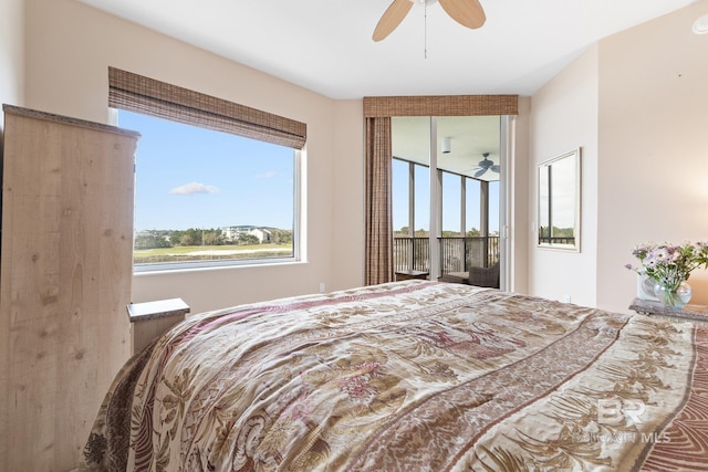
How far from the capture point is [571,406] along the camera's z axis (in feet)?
2.03

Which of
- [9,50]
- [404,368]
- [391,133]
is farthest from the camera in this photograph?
[391,133]

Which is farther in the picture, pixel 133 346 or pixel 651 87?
pixel 651 87

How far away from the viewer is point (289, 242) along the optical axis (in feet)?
12.7

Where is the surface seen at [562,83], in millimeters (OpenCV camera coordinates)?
(2148, -1573, 3307)

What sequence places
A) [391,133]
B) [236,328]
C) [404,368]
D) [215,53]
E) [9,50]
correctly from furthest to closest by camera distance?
[391,133] → [215,53] → [9,50] → [236,328] → [404,368]

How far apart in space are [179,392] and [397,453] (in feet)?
2.26

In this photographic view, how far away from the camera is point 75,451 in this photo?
56.9 inches

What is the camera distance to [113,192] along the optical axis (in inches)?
62.0

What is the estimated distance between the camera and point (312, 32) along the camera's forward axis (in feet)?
8.86

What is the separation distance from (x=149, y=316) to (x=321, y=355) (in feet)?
2.48

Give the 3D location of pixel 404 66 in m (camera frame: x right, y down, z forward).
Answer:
(0.51, -1.70, 3.23)

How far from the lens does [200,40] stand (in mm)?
2820

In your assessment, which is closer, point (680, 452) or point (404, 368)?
point (680, 452)

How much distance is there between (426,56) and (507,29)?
2.30ft

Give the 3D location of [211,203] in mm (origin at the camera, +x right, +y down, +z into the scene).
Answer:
(-1427, -322, 3223)

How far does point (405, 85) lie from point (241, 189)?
7.12ft

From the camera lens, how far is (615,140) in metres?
2.74

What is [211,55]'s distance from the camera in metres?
3.05

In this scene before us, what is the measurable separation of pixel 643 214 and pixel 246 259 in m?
3.66

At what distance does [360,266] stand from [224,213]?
1.70 meters

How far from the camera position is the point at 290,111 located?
12.0 ft

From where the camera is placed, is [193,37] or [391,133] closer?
[193,37]
